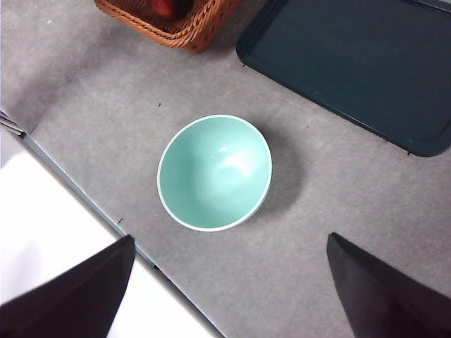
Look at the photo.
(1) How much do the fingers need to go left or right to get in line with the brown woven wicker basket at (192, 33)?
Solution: left by 4.4 cm
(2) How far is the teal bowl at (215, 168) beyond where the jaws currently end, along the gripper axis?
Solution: 23.9 cm
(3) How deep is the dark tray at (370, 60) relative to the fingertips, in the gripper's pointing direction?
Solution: 26.5 cm
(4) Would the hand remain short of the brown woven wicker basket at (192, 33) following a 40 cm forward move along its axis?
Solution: no
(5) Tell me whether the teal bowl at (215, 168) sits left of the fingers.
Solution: yes
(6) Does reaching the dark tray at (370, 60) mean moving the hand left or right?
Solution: right
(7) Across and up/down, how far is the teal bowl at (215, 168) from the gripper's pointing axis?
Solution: left by 1.9 cm / down by 6.2 cm
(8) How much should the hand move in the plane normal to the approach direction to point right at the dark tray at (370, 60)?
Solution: right by 15.2 cm / up by 5.6 cm
